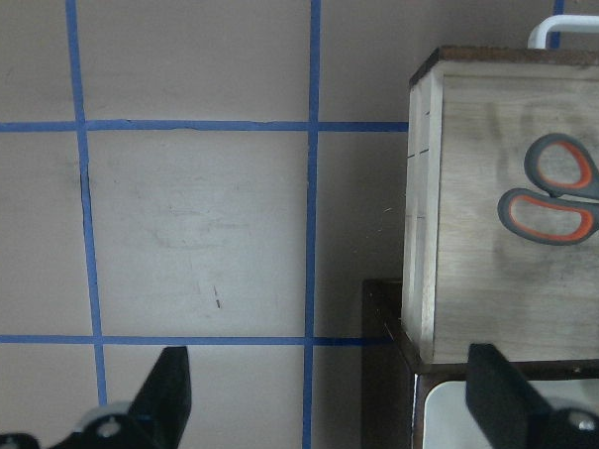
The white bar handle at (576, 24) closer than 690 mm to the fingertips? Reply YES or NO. YES
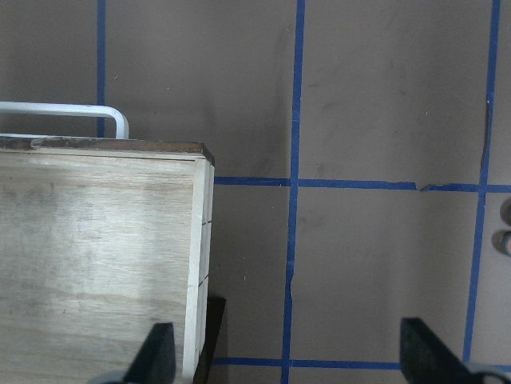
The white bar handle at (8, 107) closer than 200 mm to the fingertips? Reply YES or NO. NO
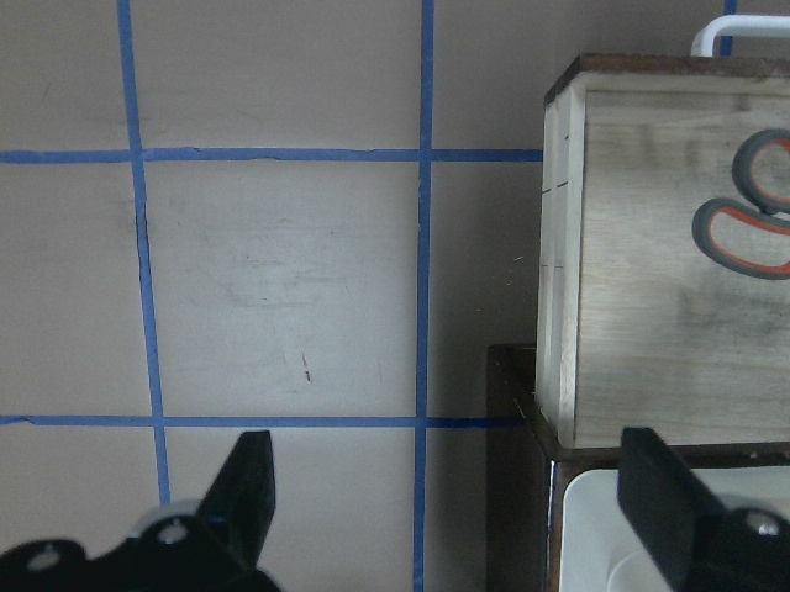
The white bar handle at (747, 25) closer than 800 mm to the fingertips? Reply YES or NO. YES
